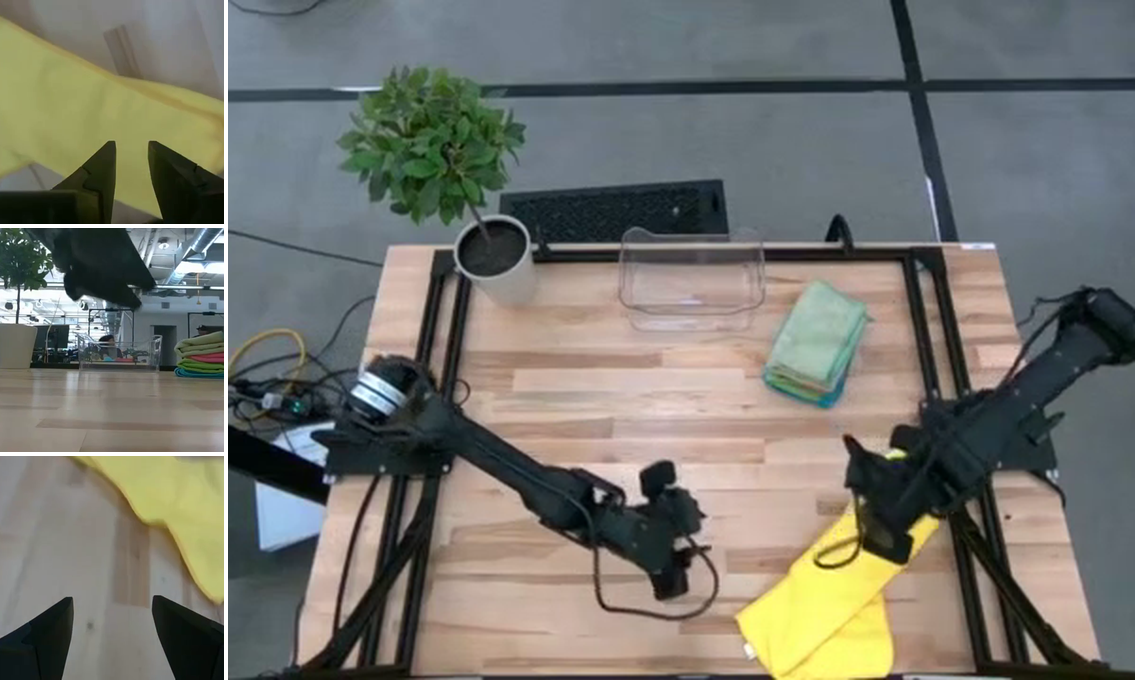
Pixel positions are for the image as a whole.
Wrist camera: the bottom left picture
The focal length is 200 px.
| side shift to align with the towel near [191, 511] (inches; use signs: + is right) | +5 |
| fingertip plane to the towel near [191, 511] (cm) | 18 |
